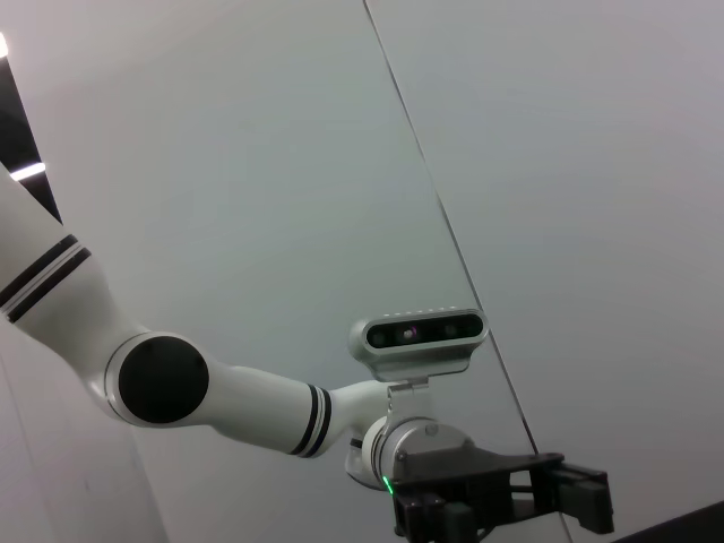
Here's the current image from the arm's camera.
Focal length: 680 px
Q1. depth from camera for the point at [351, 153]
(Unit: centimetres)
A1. 72.3 cm

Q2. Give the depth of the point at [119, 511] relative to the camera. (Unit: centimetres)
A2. 73.0 cm

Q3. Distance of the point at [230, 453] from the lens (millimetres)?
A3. 698 mm

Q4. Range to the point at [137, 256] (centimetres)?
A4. 71.9 cm

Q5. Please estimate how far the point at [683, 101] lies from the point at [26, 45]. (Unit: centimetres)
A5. 69.7 cm

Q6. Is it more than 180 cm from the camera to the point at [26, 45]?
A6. no

